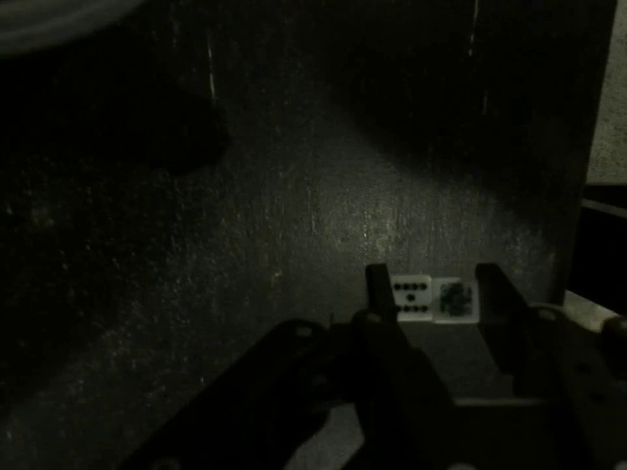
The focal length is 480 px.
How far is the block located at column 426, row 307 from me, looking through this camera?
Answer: It's about 161 millimeters away.
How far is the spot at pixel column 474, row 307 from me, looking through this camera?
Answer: It's about 161 millimeters away.
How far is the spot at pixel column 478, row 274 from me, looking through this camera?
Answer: It's about 161 millimeters away.
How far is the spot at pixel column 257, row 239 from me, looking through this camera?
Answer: It's about 260 millimeters away.
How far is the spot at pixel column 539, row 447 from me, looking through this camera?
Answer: It's about 82 millimeters away.
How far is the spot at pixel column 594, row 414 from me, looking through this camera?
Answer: It's about 80 millimeters away.
